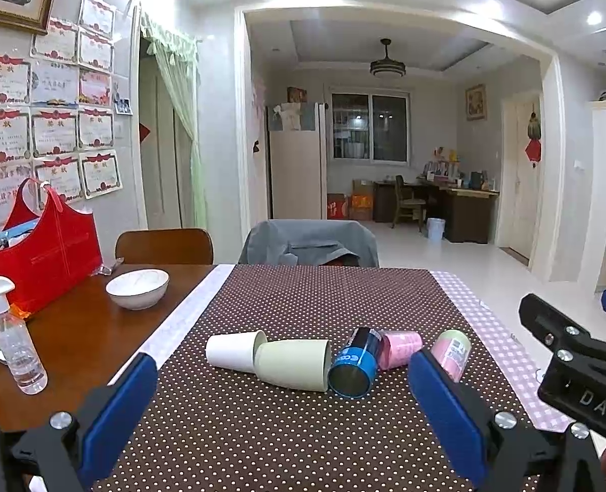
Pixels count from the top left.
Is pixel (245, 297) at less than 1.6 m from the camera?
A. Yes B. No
A. Yes
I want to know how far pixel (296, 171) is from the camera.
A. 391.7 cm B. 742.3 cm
A. 391.7 cm
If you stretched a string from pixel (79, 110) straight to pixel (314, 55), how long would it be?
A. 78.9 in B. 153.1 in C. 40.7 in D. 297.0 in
B. 153.1 in
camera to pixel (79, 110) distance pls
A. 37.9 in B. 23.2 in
A. 37.9 in
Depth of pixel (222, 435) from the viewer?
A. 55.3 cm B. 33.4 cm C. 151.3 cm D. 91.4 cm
B. 33.4 cm
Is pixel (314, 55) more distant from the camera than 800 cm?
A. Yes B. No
B. No
